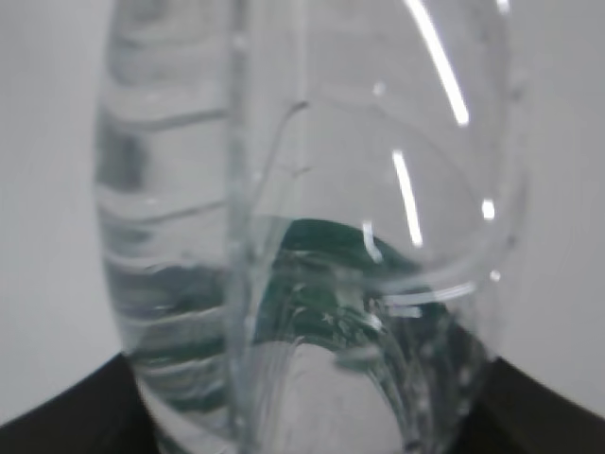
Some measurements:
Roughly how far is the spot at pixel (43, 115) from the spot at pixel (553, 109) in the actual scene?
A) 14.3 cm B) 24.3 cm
B)
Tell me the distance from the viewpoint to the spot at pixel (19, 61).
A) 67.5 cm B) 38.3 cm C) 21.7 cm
C)
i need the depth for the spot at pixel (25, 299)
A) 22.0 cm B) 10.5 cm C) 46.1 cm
A)
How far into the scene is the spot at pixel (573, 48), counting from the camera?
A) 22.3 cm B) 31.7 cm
A)
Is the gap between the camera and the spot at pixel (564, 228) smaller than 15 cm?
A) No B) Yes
A)
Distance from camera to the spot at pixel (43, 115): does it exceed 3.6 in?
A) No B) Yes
B)
